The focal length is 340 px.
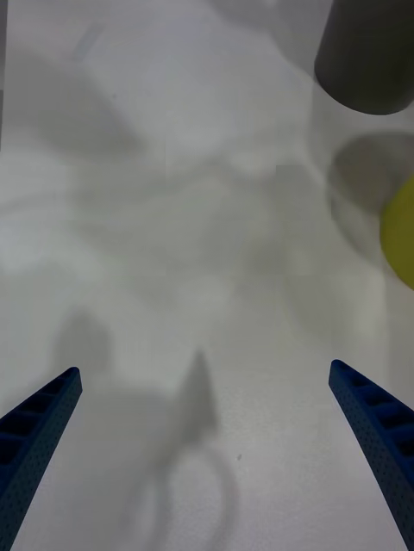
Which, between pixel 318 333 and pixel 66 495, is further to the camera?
pixel 318 333

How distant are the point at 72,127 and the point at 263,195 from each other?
241 mm

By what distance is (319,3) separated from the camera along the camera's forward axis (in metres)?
0.571

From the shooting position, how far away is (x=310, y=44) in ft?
1.740

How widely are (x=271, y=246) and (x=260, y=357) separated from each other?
0.122 meters

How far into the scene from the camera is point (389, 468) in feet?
0.330

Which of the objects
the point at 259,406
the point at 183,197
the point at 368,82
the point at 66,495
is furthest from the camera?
the point at 368,82

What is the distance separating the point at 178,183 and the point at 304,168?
16.3cm

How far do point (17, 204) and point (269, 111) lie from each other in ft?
1.106

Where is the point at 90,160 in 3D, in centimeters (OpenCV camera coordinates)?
(-12.9, -13.5, 38.5)

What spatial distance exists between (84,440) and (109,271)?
0.504ft

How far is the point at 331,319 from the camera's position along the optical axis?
1.148 feet

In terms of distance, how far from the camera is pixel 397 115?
489 mm

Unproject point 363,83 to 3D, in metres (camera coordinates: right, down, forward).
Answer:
(0.213, -0.260, 0.445)

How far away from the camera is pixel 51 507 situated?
0.852ft

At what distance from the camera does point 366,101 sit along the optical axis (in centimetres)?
46.5

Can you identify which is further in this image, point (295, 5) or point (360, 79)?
point (295, 5)

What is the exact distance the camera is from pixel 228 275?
1.154ft

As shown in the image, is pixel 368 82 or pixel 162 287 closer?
pixel 162 287

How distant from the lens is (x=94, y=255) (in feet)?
1.123

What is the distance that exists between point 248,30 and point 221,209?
341mm

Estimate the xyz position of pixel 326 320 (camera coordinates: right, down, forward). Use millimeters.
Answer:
(127, 44, 349)

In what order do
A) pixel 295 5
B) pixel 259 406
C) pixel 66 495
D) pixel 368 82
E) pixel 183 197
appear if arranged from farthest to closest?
pixel 295 5
pixel 368 82
pixel 183 197
pixel 259 406
pixel 66 495
